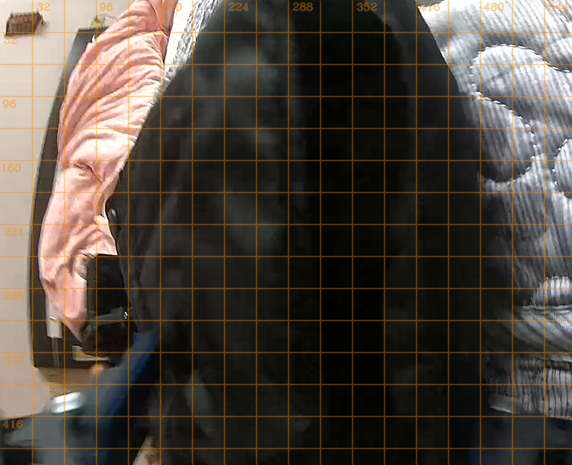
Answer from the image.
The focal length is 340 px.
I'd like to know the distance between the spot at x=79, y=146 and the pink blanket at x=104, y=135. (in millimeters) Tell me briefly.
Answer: About 141 mm.
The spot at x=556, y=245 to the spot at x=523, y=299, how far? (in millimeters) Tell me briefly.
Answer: It's about 18 mm.
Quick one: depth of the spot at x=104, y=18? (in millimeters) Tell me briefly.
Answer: 1676 mm, roughly.
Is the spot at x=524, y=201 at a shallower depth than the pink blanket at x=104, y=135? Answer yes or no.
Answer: yes
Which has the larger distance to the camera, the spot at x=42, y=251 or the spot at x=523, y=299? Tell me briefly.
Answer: The spot at x=42, y=251, it's more distant.
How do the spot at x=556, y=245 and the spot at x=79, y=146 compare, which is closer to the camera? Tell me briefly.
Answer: The spot at x=556, y=245.
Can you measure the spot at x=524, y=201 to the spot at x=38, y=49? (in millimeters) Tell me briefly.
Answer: About 2448 mm, straight-line.
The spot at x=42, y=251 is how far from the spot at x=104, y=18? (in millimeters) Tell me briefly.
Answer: I get 1767 mm.
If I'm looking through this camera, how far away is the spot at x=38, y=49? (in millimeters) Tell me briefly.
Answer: Close to 1462 mm.
